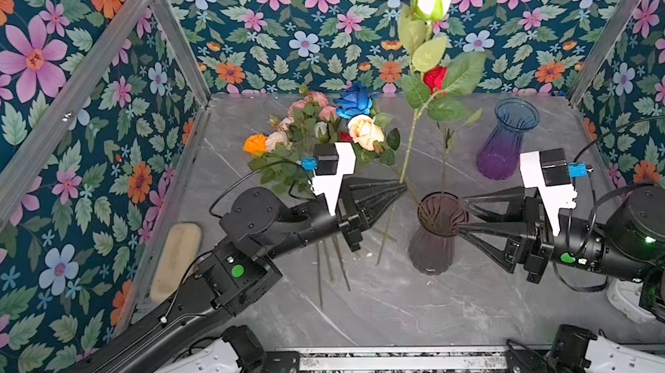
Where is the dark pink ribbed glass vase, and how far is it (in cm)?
(442, 214), 77.8 cm
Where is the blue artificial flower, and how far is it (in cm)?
(357, 101), 61.1 cm
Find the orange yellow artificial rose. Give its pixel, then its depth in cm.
(256, 144), 105.0 cm
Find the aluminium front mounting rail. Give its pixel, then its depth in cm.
(389, 362), 78.1 cm
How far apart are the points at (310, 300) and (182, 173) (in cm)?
53.7
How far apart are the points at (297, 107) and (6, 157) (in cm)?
63.5
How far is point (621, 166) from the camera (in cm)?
105.6
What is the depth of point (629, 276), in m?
0.424
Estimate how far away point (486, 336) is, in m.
0.797
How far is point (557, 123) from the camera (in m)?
1.164
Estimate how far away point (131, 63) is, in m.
0.912
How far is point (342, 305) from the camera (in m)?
0.838
